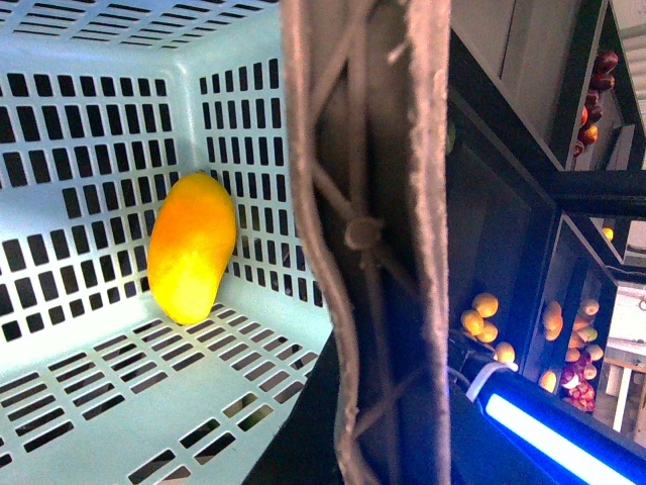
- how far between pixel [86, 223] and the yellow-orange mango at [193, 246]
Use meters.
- It comes to 0.075 m.
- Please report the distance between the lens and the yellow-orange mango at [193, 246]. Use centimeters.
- 28.5 cm, roughly.
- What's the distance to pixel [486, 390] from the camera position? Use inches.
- About 13.5 in.
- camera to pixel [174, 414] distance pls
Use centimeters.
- Somewhere near 23.3 cm.
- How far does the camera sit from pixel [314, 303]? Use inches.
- 11.5 in, roughly.
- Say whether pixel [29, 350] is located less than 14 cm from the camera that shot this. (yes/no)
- no
